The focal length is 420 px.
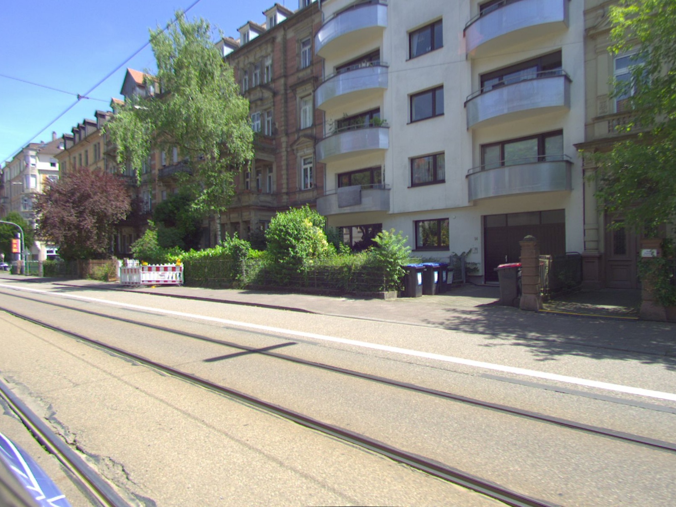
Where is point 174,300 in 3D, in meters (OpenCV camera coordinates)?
(-6.56, 1.83, 17.29)

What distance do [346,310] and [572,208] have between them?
354 inches

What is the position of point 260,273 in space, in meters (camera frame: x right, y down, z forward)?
(-3.32, 0.83, 18.42)

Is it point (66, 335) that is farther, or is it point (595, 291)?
point (595, 291)

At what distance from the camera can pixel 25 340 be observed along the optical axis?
8.89 meters

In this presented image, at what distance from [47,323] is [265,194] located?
17310 mm

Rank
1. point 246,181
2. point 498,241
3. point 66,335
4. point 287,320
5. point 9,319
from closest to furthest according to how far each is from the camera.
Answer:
point 66,335, point 287,320, point 9,319, point 498,241, point 246,181

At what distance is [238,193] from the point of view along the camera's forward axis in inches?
1154

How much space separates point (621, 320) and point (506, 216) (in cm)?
782

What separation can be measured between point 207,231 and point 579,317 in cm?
2759

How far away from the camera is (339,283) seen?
1474 centimetres

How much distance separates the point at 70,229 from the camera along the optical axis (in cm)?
3272

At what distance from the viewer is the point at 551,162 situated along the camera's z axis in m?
15.5

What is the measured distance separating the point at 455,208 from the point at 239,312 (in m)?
9.87

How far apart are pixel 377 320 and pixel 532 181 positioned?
26.5 feet

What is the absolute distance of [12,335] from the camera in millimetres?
9431

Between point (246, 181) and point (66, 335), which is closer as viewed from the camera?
point (66, 335)

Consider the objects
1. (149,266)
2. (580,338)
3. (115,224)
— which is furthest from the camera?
(115,224)

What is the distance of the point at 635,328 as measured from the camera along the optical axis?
812cm

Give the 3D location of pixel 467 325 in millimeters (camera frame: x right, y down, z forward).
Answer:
(2944, 1584, 9460)

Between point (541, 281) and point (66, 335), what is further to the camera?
point (541, 281)

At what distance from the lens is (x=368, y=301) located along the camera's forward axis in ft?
45.0

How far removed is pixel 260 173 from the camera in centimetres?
2766
